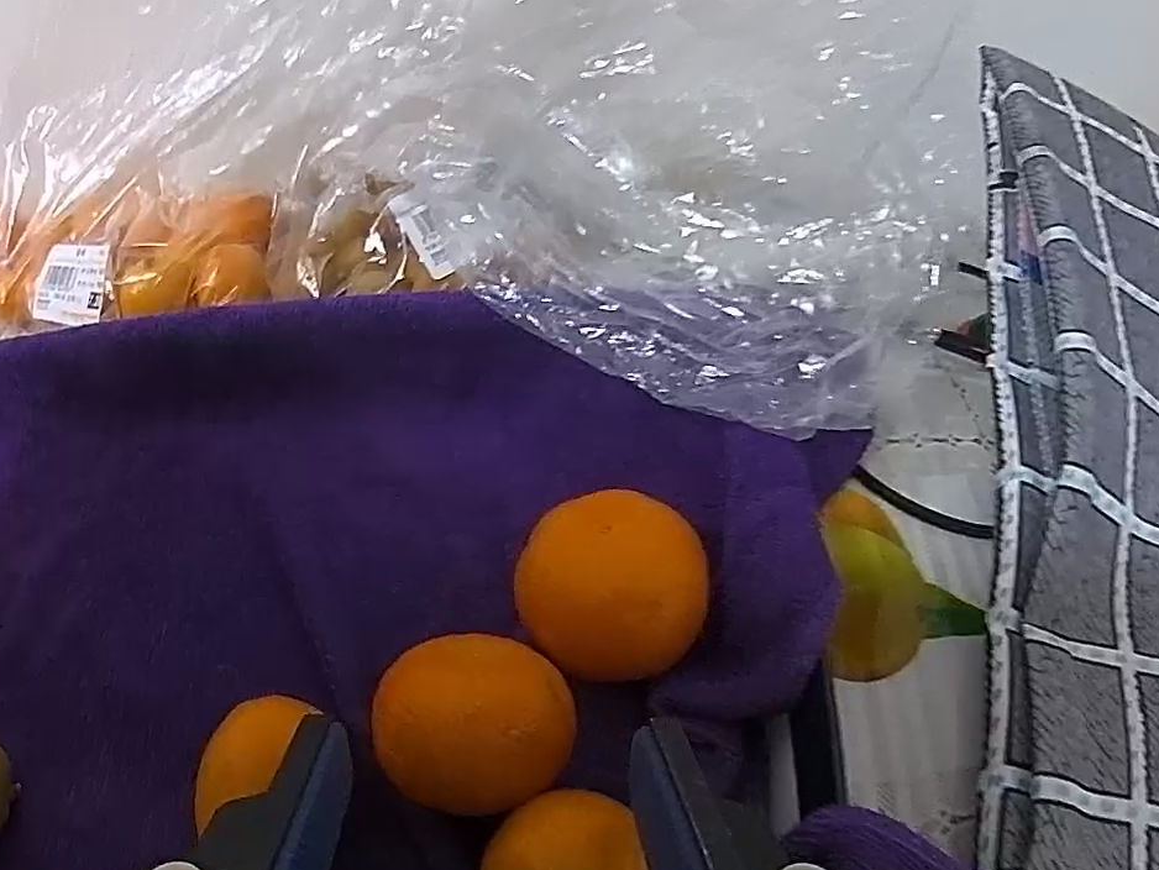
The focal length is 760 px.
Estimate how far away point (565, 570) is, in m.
0.156
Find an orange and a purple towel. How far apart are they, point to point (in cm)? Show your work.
Orange: pixel (614, 567), depth ≈ 15.2 cm
Purple towel: pixel (197, 512), depth ≈ 21.7 cm
Difference across the image ≈ 11.4 cm
Depth difference = 21.7 - 15.2 = 6.5 cm
Distance = √(difference across the image² + depth difference²) = √(11.4² + 6.5²) = 13.1 cm
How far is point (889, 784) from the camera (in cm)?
15.2
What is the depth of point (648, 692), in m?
0.161
